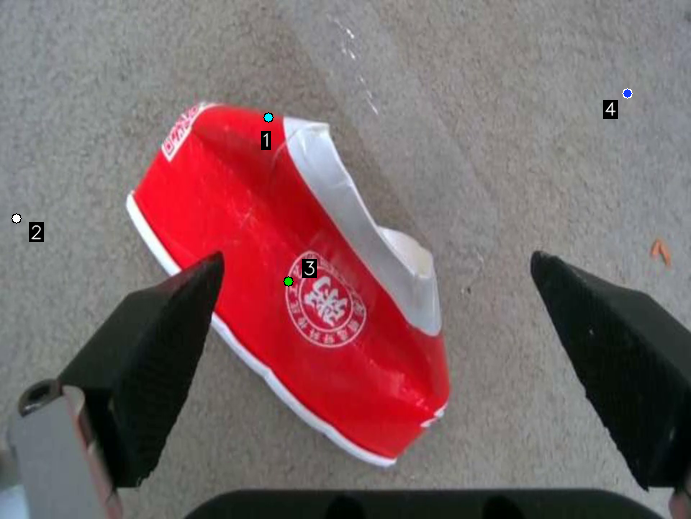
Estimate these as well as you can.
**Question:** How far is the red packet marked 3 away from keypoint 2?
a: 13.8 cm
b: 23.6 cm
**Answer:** a: 13.8 cm

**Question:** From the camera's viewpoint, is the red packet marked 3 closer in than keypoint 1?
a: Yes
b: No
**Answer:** b: No

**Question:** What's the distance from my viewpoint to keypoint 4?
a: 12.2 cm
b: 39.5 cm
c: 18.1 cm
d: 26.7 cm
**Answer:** d: 26.7 cm

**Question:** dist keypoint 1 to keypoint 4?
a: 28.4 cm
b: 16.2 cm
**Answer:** a: 28.4 cm

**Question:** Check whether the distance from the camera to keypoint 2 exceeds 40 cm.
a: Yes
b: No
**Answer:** b: No

